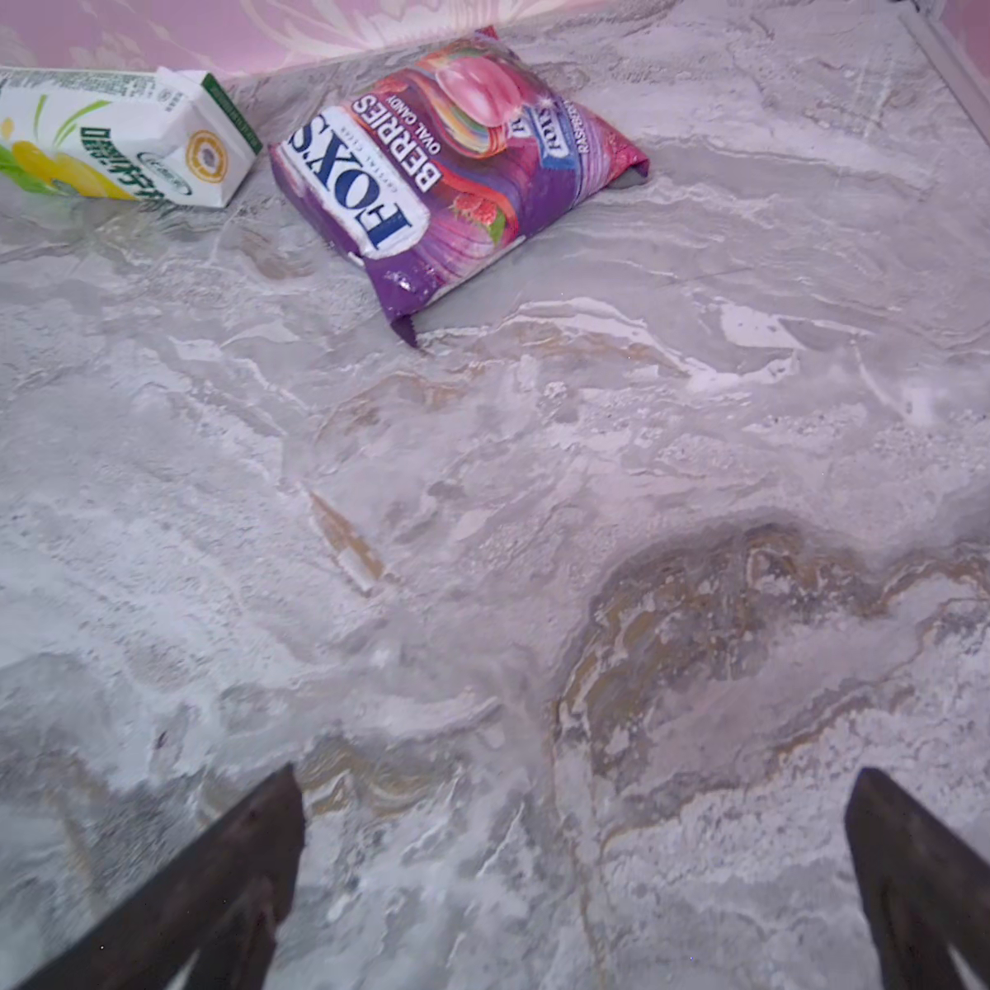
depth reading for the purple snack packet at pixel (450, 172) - 252 mm.
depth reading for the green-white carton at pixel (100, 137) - 268 mm.
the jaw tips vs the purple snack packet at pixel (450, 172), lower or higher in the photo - Lower.
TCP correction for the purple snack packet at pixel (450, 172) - Left 55 mm and up 94 mm.
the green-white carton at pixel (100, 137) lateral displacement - Left 228 mm.
